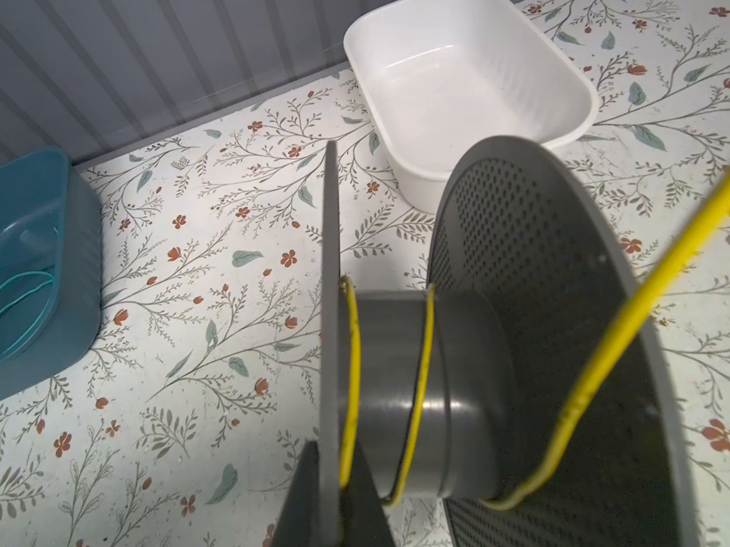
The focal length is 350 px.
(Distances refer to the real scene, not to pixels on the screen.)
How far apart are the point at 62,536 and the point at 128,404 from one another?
8.9 cm

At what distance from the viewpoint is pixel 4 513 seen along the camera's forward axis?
25.5cm

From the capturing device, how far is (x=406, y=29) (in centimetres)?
40.0

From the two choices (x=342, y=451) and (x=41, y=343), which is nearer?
(x=342, y=451)

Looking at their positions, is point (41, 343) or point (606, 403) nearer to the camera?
point (606, 403)

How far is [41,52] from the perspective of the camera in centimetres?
35.9

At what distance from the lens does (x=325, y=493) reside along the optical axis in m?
0.069

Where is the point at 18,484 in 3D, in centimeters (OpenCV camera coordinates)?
(-27.9, 15.9, 26.4)

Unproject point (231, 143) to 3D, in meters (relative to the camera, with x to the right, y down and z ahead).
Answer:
(-0.165, -0.149, 0.414)

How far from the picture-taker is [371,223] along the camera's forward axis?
336 millimetres

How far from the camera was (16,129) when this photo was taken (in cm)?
41.0

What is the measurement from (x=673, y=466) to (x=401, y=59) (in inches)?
17.44

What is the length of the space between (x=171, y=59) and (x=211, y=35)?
0.059 m

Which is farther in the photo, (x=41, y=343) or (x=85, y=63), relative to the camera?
(x=85, y=63)

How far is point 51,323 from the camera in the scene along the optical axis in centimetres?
25.8

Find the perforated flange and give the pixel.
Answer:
[536, 282]

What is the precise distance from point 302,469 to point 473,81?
423 millimetres

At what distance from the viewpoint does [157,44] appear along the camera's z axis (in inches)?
15.56

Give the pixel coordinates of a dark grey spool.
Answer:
(403, 380)
